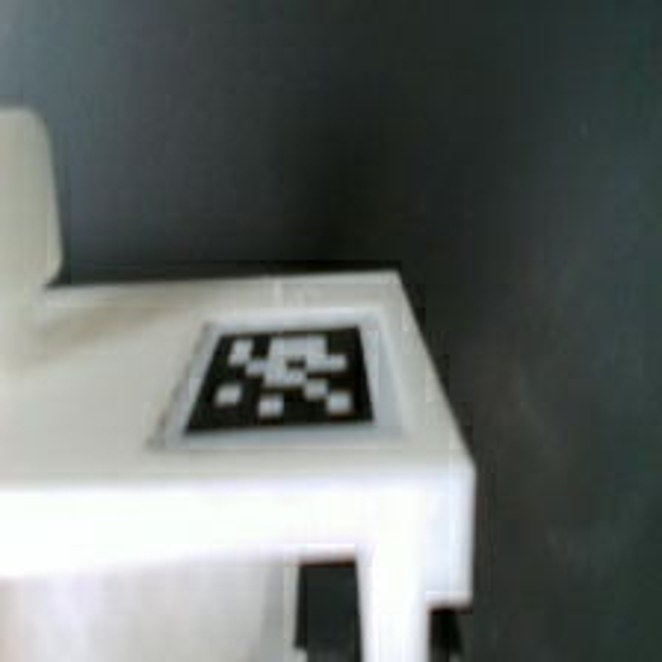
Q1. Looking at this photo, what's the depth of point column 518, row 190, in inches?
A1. Its depth is about 4.5 in.

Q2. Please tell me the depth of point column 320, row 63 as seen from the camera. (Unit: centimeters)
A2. Estimated at 10.8 cm.

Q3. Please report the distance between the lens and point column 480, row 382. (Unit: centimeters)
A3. Depth: 12.3 cm.

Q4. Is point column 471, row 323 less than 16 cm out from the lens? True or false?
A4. True.

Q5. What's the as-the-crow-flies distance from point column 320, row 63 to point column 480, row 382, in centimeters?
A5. My estimate is 6.1 cm.

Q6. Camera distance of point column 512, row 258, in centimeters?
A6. Somewhere near 11.8 cm.

